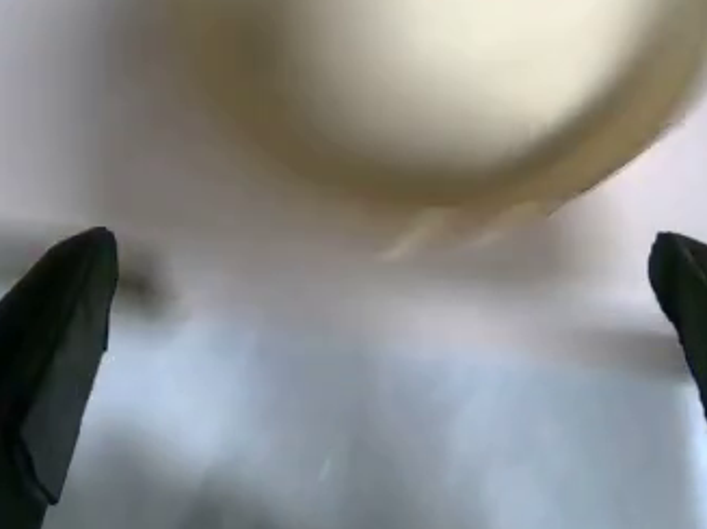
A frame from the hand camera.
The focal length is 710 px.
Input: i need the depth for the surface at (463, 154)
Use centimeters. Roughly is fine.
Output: 23 cm
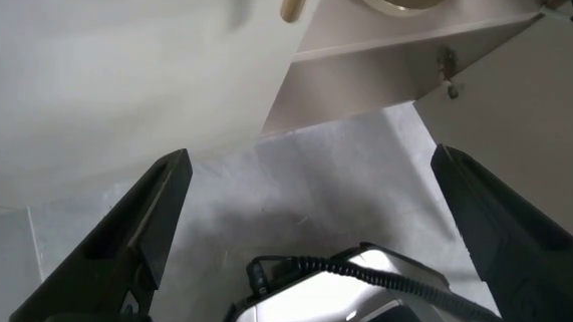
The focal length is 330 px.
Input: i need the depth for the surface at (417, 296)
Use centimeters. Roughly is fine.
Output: 52 cm
